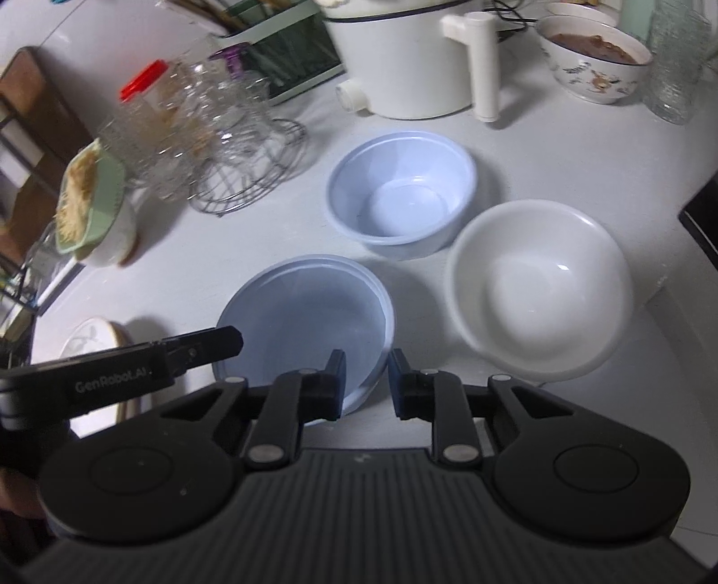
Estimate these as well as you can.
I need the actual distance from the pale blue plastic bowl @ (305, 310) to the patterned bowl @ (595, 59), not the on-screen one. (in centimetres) The segment joining the pale blue plastic bowl @ (305, 310) and the patterned bowl @ (595, 59) has a length of 35.2 cm.
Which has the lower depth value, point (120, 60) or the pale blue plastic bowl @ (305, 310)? From the camera's viewpoint, the closer of point (120, 60) and the pale blue plastic bowl @ (305, 310) is the pale blue plastic bowl @ (305, 310).
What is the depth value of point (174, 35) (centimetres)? Measured from the camera, point (174, 35) is 35.4 cm away.
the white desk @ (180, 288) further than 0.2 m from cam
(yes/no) yes
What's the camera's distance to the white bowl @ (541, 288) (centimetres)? The white bowl @ (541, 288) sits 21.2 cm from the camera.
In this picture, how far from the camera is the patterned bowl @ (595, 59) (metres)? The patterned bowl @ (595, 59) is at a depth of 0.214 m.
